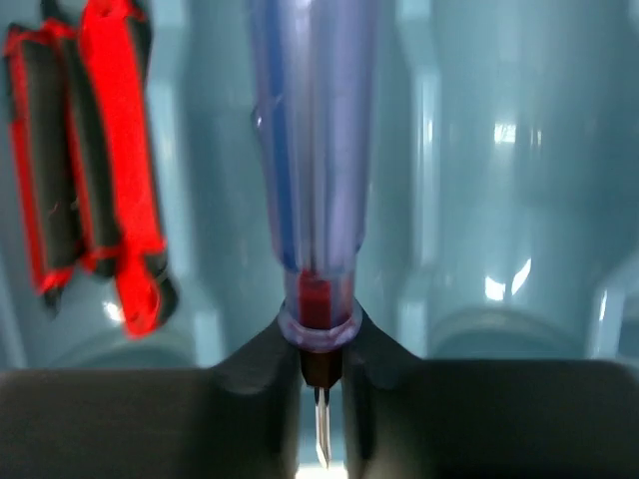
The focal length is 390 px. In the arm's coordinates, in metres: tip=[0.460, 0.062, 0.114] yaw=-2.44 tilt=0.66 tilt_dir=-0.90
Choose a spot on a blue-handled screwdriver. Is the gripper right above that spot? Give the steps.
Blue-handled screwdriver: pixel (315, 150)
Spot straight below the gripper: (319, 303)
Offset right in the picture ~ -0.002 m
Offset up in the picture ~ 0.052 m
Picture right, in the arm's axes = (cos(yaw), sin(yaw)) = (cos(-2.44), sin(-2.44)) = (-0.764, -0.645)
Picture up, in the arm's axes = (-sin(yaw), cos(yaw)) = (0.645, -0.764)
Move = offset right * picture right + offset up * picture up = -0.002 * (-0.764, -0.645) + 0.052 * (0.645, -0.764) = (0.035, -0.038) m
Goal = tip + move = (0.460, 0.062) + (0.035, -0.038) = (0.495, 0.024) m
Distance to move = sqrt(0.035**2 + (-0.038)**2) = 0.052 m
Lined up (within 0.02 m)? 0.052 >= 0.02, so no
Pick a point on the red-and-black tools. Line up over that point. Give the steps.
Red-and-black tools: pixel (95, 170)
Spot straight below the gripper: (319, 303)
Offset right in the picture ~ -0.123 m
Offset up in the picture ~ 0.050 m
Picture right, in the arm's axes = (cos(yaw), sin(yaw)) = (cos(-2.44), sin(-2.44)) = (-0.764, -0.645)
Picture up, in the arm's axes = (-sin(yaw), cos(yaw)) = (0.645, -0.764)
Move = offset right * picture right + offset up * picture up = -0.123 * (-0.764, -0.645) + 0.050 * (0.645, -0.764) = (0.126, 0.041) m
Goal = tip + move = (0.460, 0.062) + (0.126, 0.041) = (0.586, 0.103) m
Distance to move = sqrt(0.126**2 + 0.041**2) = 0.133 m
Lined up before the move (within 0.02 m)? 0.133 >= 0.02, so no
